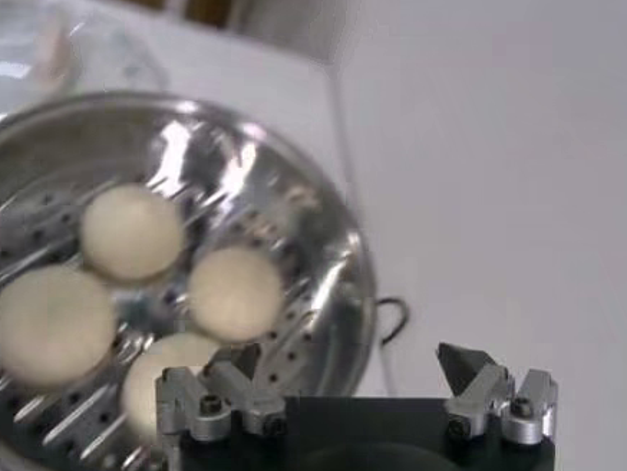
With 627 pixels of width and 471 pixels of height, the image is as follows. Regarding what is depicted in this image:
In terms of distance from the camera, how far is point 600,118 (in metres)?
0.360

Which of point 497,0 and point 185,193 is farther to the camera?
point 497,0

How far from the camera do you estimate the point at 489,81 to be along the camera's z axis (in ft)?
1.586

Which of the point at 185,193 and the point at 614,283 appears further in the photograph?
the point at 185,193

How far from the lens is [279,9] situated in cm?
115.6

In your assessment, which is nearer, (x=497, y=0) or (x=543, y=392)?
(x=543, y=392)

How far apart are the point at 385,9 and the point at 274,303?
21.75 inches

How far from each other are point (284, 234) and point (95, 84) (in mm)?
408

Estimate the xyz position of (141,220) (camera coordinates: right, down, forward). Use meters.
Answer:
(-0.128, -0.011, 0.354)

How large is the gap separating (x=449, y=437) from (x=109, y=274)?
29.5 centimetres

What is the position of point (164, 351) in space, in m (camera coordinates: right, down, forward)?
(-0.102, 0.079, 0.324)

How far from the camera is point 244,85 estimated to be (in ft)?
2.551

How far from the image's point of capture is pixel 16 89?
0.600 metres

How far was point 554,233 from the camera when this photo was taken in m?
0.386

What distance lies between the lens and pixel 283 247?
0.433 metres

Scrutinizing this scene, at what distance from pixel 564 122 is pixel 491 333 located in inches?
7.82

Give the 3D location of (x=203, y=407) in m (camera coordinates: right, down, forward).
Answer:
(-0.034, 0.053, 0.145)

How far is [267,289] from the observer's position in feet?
1.206

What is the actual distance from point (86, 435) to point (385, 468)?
25.5 cm

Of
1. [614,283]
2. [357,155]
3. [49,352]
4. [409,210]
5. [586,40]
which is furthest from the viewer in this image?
[357,155]

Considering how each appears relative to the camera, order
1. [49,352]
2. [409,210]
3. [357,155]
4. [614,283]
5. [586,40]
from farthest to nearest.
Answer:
[357,155], [409,210], [586,40], [614,283], [49,352]

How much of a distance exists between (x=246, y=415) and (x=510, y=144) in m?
0.393

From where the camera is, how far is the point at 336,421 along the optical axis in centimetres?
15.1
